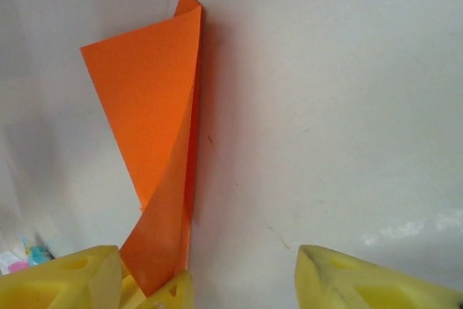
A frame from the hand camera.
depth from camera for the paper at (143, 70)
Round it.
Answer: It's about 17 centimeters away.
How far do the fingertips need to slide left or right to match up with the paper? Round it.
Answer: 3 centimeters left, approximately.
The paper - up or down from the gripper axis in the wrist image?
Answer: Should be up.
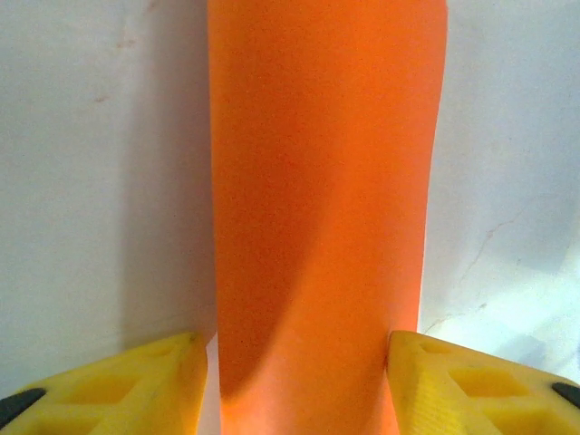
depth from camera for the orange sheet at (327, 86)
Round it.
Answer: It's about 8 centimeters away.
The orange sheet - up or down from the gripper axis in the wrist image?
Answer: Should be up.
